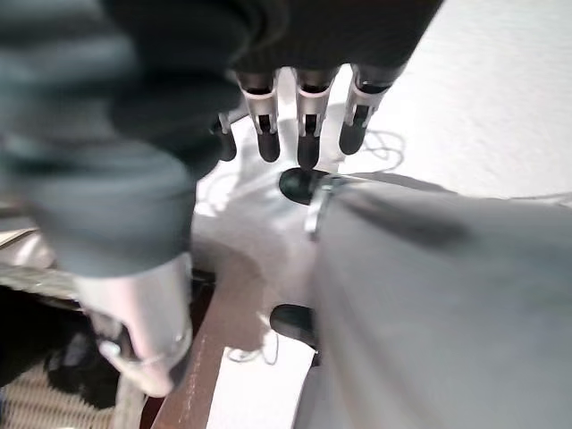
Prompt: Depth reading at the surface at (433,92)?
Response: 0.533 metres.

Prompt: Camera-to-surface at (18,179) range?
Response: 0.049 metres.

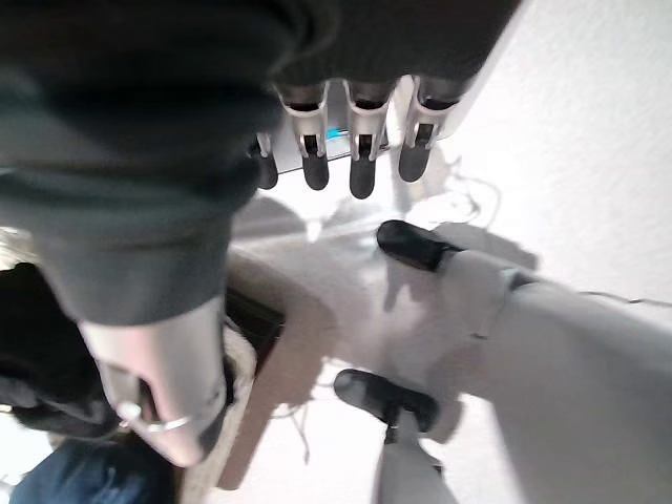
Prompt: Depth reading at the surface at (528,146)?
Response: 0.595 metres.

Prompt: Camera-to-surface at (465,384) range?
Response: 0.613 metres.

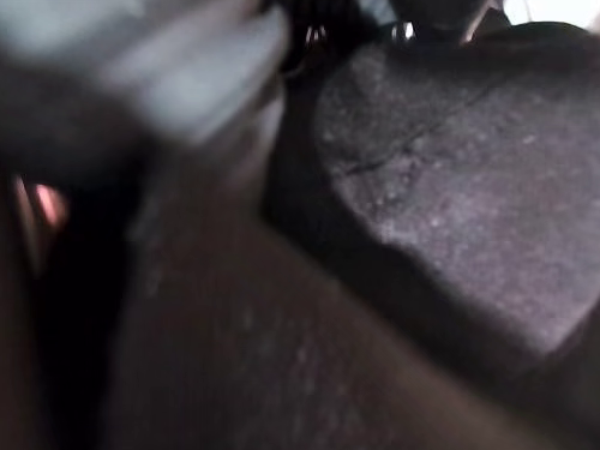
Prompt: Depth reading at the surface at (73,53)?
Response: 0.049 metres.

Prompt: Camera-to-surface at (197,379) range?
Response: 0.038 metres.

